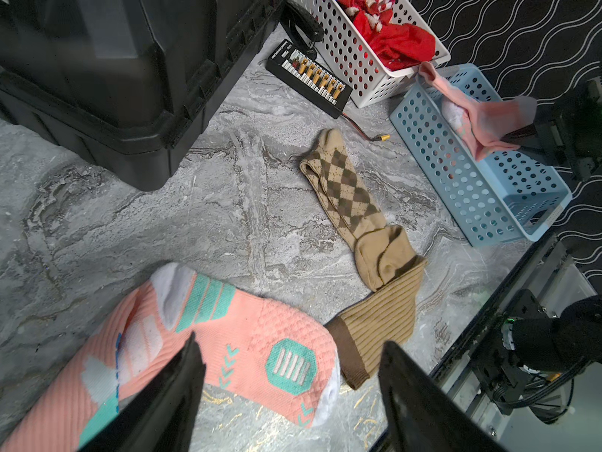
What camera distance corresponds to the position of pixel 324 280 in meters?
0.321

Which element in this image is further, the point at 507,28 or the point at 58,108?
the point at 507,28

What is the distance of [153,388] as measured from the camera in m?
0.072

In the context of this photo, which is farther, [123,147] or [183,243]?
[183,243]

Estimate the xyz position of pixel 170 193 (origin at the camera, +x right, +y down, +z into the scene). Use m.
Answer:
(-0.149, -0.036, 0.282)

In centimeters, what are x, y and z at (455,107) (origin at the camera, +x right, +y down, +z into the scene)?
(23.3, -16.9, 38.2)

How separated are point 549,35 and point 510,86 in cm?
8.6

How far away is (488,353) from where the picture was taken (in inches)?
14.46

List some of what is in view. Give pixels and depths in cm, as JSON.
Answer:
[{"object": "grey worktop", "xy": [94, 235], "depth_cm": 24.2}, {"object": "tan argyle sock", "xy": [347, 196], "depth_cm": 36.4}, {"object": "pink sock", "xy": [249, 351], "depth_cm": 24.2}, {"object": "ribbed tan sock", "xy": [379, 325], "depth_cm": 32.1}]

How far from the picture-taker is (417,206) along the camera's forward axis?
0.428m

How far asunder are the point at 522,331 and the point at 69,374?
516 millimetres

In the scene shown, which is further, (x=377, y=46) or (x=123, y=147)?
(x=377, y=46)

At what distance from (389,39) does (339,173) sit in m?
0.245

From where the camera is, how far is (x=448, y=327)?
0.370 metres

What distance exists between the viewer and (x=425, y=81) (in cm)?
39.7

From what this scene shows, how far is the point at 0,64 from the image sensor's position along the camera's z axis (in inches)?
6.06

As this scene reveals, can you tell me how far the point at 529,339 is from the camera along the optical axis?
0.358 m

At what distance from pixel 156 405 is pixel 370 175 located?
395 millimetres
